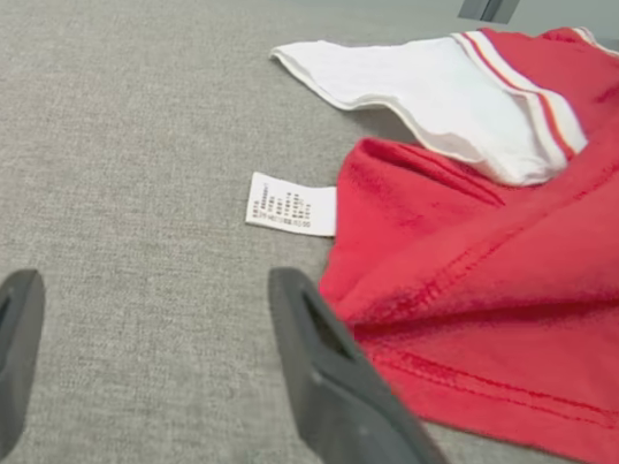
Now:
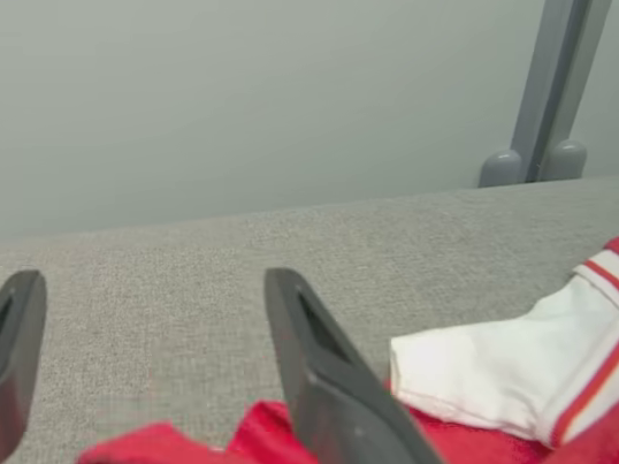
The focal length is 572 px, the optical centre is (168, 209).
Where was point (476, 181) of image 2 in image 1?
hidden
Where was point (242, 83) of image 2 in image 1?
out of view
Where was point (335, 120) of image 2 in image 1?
out of view
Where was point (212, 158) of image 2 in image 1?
out of view
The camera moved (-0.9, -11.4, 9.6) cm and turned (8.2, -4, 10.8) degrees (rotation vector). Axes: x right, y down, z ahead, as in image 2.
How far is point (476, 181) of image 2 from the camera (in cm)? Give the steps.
Match in image 1: hidden, so can't triangulate
Estimated depth ≈ 60.9 cm
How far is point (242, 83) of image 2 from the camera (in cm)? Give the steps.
Match in image 1: out of view, so can't triangulate
Estimated depth ≈ 54.0 cm
